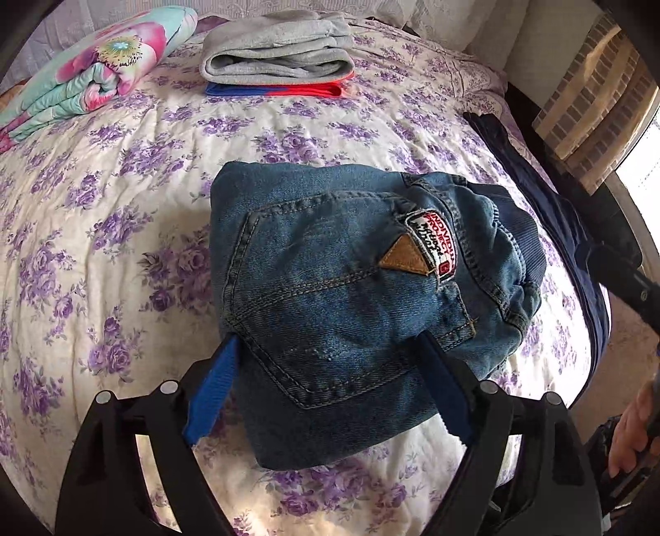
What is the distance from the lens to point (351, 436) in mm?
88

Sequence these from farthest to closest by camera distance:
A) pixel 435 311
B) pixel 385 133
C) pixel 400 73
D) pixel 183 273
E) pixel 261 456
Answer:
pixel 400 73, pixel 385 133, pixel 183 273, pixel 435 311, pixel 261 456

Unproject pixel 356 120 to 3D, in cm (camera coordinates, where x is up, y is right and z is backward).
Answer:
(20.8, 4.0, -30.6)

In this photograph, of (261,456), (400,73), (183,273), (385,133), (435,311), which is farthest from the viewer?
(400,73)

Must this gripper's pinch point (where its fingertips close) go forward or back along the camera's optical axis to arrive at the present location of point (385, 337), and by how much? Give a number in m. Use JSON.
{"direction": "back", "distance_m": 0.026}

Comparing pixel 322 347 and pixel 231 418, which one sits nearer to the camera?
pixel 322 347

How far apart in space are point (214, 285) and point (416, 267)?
3.93 inches

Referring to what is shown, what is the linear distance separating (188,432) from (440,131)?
0.499 metres

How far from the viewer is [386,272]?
11.5 centimetres

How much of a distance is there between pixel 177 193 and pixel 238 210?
0.351 feet

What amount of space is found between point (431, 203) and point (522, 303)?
0.279ft

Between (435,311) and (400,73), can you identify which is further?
(400,73)

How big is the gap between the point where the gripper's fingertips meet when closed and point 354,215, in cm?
6.6

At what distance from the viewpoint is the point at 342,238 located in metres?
0.124

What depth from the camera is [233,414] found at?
12.5 cm

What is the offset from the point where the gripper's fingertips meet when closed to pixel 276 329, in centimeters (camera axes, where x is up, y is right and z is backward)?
(1.0, -2.1, 2.8)

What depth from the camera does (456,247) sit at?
13.2 centimetres

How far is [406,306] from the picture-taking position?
11.0 cm

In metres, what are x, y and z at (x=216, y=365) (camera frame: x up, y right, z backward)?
(-0.035, -0.041, -0.083)

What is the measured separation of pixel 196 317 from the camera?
0.485 feet

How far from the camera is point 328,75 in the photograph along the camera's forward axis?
303 millimetres

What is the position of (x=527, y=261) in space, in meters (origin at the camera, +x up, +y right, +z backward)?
(0.006, 0.135, -0.132)

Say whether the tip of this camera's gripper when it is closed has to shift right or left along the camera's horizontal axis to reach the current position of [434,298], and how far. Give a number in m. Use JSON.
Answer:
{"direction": "right", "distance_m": 0.052}

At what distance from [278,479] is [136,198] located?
0.243 metres

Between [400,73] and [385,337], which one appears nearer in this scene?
[385,337]

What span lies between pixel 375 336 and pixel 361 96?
0.416 m

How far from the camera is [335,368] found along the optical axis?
9.6 cm
